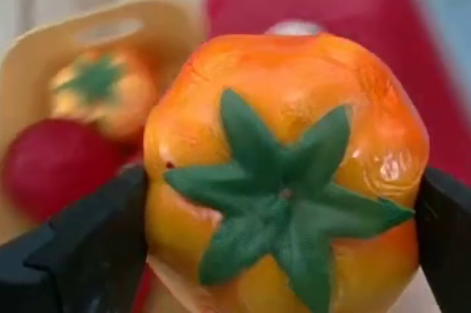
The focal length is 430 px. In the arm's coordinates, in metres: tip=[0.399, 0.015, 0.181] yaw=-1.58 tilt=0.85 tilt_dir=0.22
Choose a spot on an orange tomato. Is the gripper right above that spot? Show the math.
Orange tomato: at (282, 183)
Where the gripper would land: (279, 186)
Offset right in the picture ≈ 0.004 m
Offset up in the picture ≈ -0.007 m
Picture right, in the arm's axes = (cos(yaw), sin(yaw)) = (cos(-1.58), sin(-1.58)) = (-0.009, -1.000)
Picture up, in the arm's axes = (-sin(yaw), cos(yaw)) = (1.000, -0.009)
Move = offset right × picture right + offset up × picture up = 0.004 × (-0.009, -1.000) + (-0.007) × (1.000, -0.009) = (-0.007, -0.004) m
Goal = tip + move = (0.399, 0.015) + (-0.007, -0.004) = (0.392, 0.011) m
Distance to move = √((-0.007)² + (-0.004)²) = 0.008 m
Lined up (within 0.02 m)? 0.008 < 0.02, so yes
